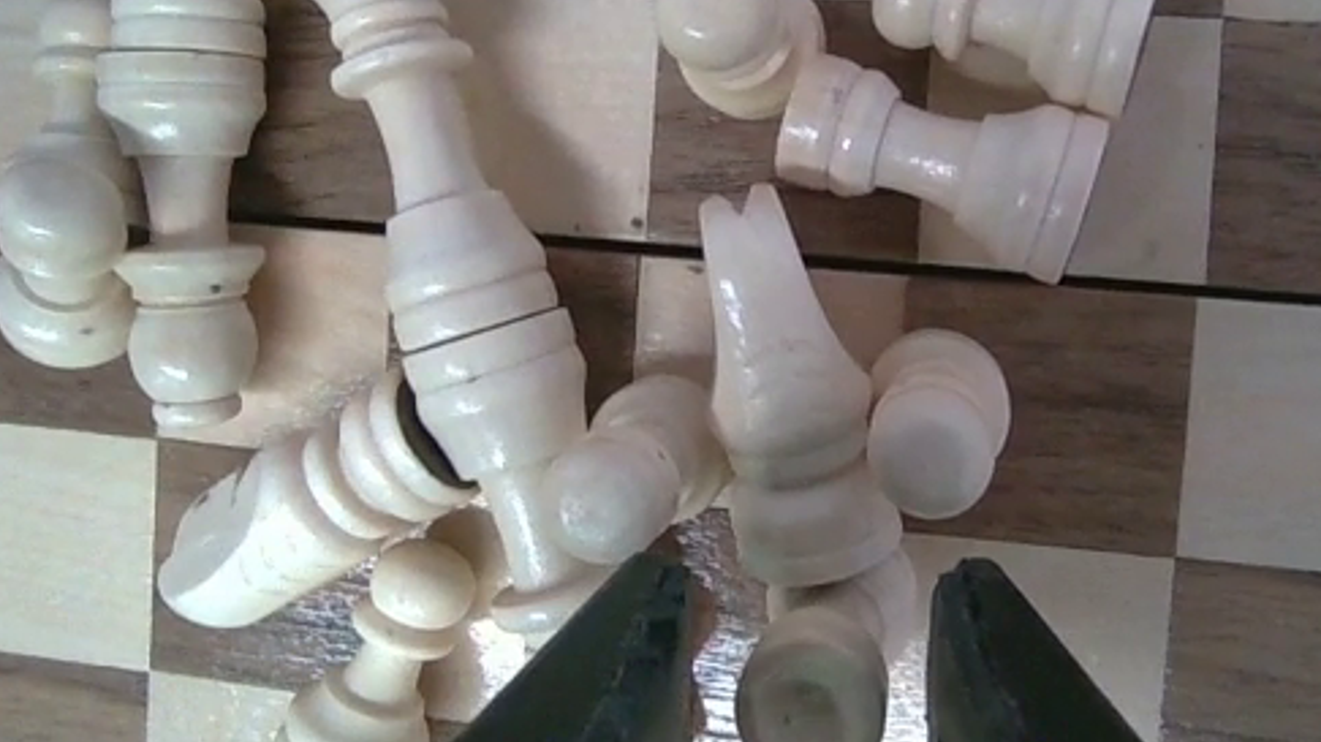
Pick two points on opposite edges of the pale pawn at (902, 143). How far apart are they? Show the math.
Physical size: about 3.0 cm
Edge pixels: (790, 106), (1089, 206)
Apparent size = sqrt((1089 - 790)^2 + (206 - 106)^2) = 315 px
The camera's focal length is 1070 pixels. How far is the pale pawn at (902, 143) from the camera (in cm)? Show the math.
Depth = focal length * physical size / apparent size = 1070 * 3.0 / 315 = 10.2 cm
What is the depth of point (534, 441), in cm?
10.9
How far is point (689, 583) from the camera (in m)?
0.089
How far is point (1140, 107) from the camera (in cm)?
11.3
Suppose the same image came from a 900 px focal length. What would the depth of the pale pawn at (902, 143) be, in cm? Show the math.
Depth = focal length * physical size / apparent size = 900 * 3.0 / 315 = 8.6 cm
